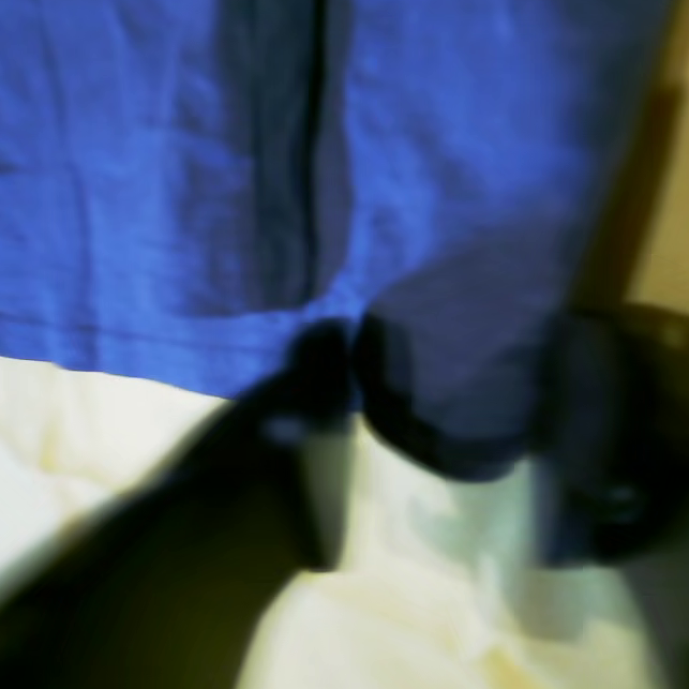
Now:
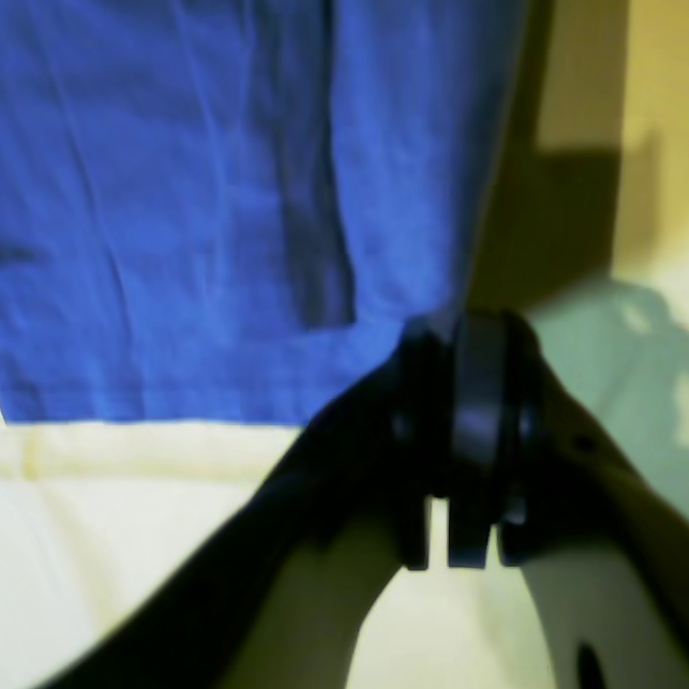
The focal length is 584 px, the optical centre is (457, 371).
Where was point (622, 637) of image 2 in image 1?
on the gripper
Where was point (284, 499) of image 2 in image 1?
on the gripper
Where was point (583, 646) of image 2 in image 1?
on the gripper
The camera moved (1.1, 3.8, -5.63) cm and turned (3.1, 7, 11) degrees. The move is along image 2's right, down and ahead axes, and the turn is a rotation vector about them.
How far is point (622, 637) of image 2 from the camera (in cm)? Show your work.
Match in image 1: it moves with the camera, so can't triangulate
Depth by eye ≈ 6.7 cm
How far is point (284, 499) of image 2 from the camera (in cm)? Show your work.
Match in image 1: it moves with the camera, so can't triangulate
Depth by eye ≈ 7.3 cm
